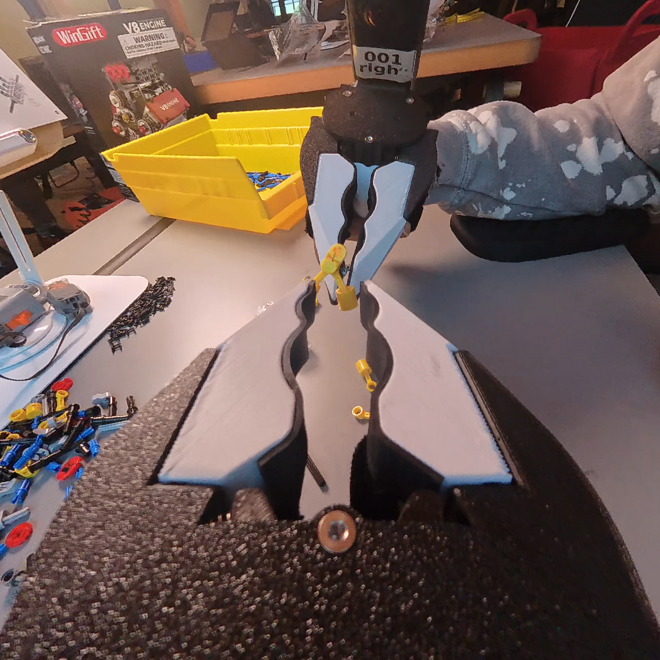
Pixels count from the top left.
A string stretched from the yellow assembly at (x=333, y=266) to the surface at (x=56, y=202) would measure 251.1 cm.
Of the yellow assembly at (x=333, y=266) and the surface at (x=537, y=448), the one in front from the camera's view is the surface at (x=537, y=448).
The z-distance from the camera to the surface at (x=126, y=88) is 54.2 cm.
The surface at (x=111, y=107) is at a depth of 53.8 cm.
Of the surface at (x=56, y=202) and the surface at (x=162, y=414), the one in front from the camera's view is the surface at (x=162, y=414).
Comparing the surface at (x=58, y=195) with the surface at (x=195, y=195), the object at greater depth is the surface at (x=58, y=195).
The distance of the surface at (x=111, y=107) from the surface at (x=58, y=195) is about 184.1 cm.
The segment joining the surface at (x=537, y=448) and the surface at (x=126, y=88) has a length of 73.2 cm.
